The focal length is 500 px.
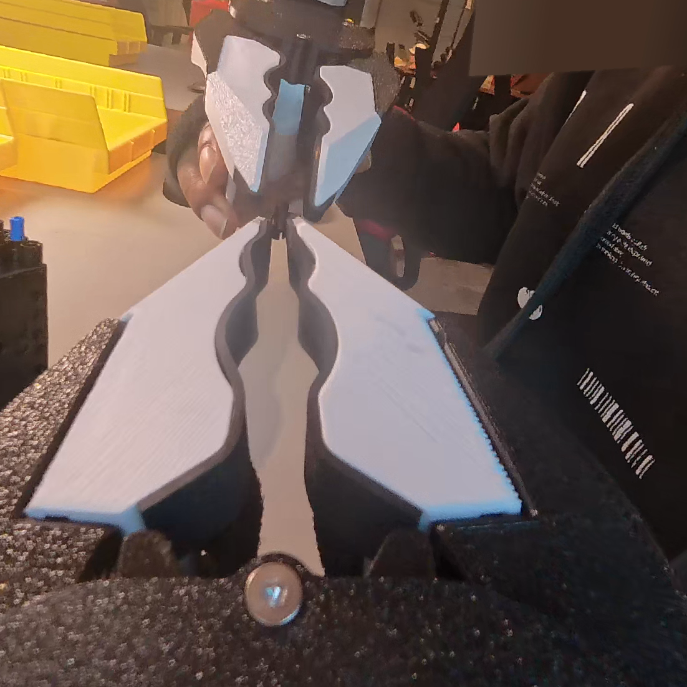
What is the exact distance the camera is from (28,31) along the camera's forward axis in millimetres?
802

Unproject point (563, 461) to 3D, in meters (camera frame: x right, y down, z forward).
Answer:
(0.030, 0.015, 0.077)

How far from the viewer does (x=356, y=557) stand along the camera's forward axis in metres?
0.220

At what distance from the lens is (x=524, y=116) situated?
1.193ft

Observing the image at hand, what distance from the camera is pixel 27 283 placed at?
0.172m

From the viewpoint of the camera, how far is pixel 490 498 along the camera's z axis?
0.072 m

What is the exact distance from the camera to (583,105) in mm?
285

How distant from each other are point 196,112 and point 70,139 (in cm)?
33.0

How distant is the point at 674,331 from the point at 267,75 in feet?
0.595

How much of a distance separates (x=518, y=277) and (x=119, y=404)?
264mm

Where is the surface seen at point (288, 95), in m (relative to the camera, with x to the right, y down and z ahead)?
(-0.025, -0.114, 0.213)

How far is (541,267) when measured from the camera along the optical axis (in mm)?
280

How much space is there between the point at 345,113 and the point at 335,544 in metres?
0.174

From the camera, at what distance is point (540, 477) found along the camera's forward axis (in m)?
0.075

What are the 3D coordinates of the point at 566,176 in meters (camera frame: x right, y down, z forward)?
(0.118, -0.093, 0.273)

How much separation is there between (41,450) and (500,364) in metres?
0.250

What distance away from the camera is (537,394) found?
25.4 cm
